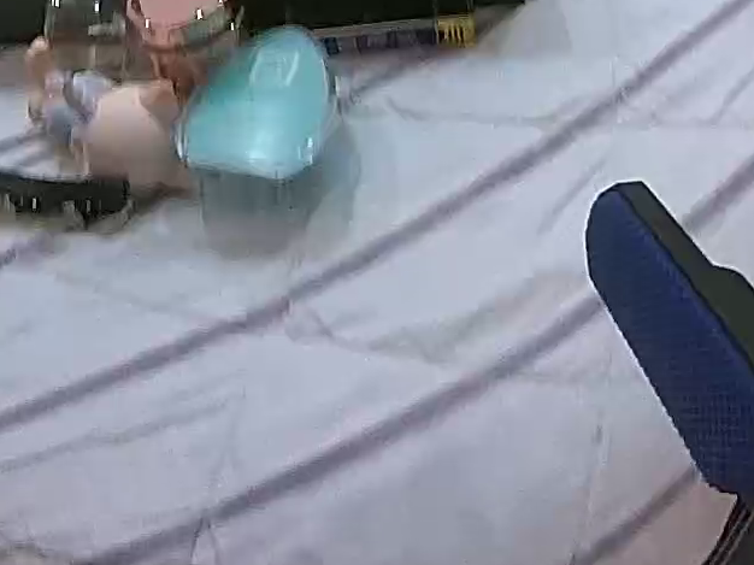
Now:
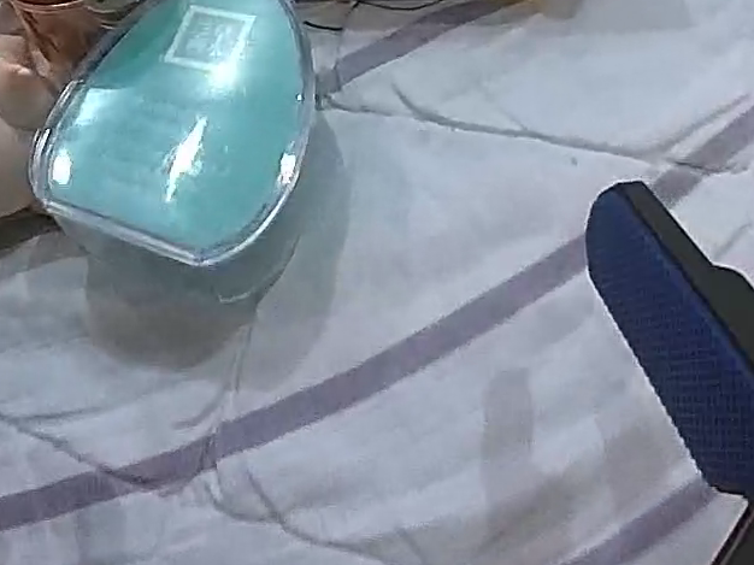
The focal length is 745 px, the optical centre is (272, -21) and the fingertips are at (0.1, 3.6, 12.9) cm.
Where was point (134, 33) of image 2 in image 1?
[227, 68]
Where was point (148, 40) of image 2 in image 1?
[237, 71]
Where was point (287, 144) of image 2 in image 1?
[323, 120]
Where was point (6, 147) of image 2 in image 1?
[157, 136]
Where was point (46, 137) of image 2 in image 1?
[181, 127]
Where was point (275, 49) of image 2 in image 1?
[313, 70]
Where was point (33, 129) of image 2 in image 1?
[173, 124]
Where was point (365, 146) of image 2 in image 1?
[368, 130]
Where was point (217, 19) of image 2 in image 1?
[278, 55]
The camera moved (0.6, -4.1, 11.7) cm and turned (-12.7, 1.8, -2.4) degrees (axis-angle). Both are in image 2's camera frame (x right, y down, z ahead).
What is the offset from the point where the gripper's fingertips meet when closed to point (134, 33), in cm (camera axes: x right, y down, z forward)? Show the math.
In image 1: (227, 68)
Lens distortion: small
Corrected for the turn = (227, 68) rotated by (12.7, -1.8, 2.4) degrees = (203, -100)
Disparity in y = -100 - 33 = -133 px
Pixels from centre = -100 - (-21) = -79 px
Depth = (focal length × move down - pixels from centre × move ahead) / disparity = (745 × (-4.1) - (-79) × 11.7) / (-133) = (-3054.5 - (-924.3)) / (-133) = -2130.2 / (-133) = 16.0 cm
Right of the camera = (x - centre x) × depth / focal length = (134 - 272) × 16.0 / 745 = -3.0 cm
Down from the camera = (y - centre y) × depth / focal length = (33 - (-21)) × 16.0 / 745 = 1.2 cm
Offset = (right, down, depth) - fingertips = (-3.0, 1.2, 16.0) - (0.1, 3.6, 12.9) = (-3.1, -2.4, 3.1) cm
Would the fingertips close on that exact spot? no
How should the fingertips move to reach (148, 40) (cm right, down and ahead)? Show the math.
In image 1: (237, 71)
Lens distortion: small
Corrected for the turn = (237, 71) rotated by (12.7, -1.8, 2.4) degrees = (213, -97)
Disparity in y = -97 - 40 = -137 px
Pixels from centre = -97 - (-21) = -76 px
Depth = (focal length × move down - pixels from centre × move ahead) / disparity = (745 × (-4.1) - (-76) × 11.7) / (-137) = (-3054.5 - (-889.2)) / (-137) = -2165.3 / (-137) = 15.8 cm
Right of the camera = (x - centre x) × depth / focal length = (148 - 272) × 15.8 / 745 = -2.6 cm
Down from the camera = (y - centre y) × depth / focal length = (40 - (-21)) × 15.8 / 745 = 1.3 cm
Offset = (right, down, depth) - fingertips = (-2.6, 1.3, 15.8) - (0.1, 3.6, 12.9) = (-2.7, -2.3, 2.9) cm
Would the fingertips close on that exact spot? no
